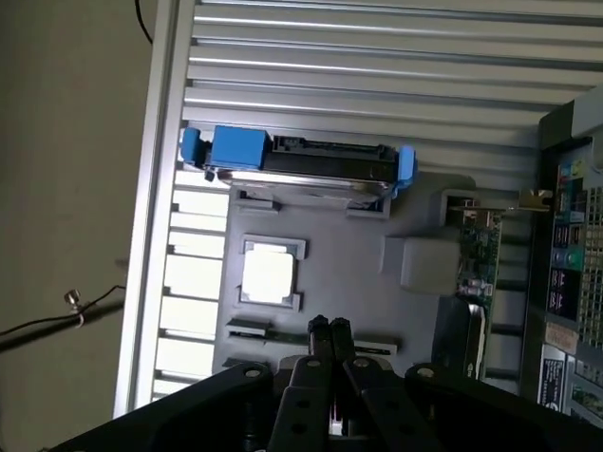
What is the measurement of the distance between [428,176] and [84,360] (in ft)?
4.369

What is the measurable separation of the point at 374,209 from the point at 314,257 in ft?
0.225

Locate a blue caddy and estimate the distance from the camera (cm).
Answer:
(301, 160), 18.6 cm

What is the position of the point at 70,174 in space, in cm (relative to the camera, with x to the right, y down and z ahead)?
(-78.0, -17.5, 125.2)

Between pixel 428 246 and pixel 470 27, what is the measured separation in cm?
25.4

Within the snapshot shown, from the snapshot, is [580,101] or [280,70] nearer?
[580,101]

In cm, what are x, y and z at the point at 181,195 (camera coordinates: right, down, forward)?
(-11.3, -2.9, 35.3)

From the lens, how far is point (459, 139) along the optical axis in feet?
1.094

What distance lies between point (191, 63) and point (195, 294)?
222 millimetres

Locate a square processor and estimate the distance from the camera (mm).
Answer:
[270,277], 319 mm

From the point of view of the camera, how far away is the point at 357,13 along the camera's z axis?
346 mm

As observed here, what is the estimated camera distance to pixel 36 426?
1.246 metres

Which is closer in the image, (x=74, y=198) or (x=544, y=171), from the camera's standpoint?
(x=544, y=171)

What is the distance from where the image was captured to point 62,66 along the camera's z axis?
128.0 cm

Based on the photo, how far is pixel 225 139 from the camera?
0.609ft

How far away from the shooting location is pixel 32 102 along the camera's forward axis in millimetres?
1285

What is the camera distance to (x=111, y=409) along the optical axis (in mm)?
1220

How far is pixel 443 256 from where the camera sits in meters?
0.189

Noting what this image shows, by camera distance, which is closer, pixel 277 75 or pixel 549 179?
pixel 549 179

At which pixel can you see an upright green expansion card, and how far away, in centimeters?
(477, 247), 27.1 centimeters
